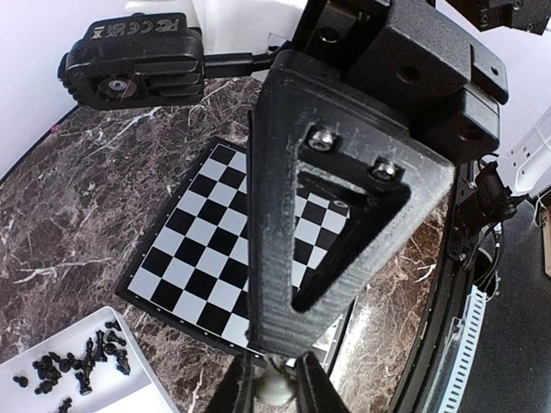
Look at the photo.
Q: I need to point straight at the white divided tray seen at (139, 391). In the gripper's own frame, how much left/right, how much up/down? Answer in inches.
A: You'd move 6.2 inches left and 8.9 inches down.
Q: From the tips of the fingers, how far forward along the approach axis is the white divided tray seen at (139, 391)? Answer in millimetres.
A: 105 millimetres along the approach axis.
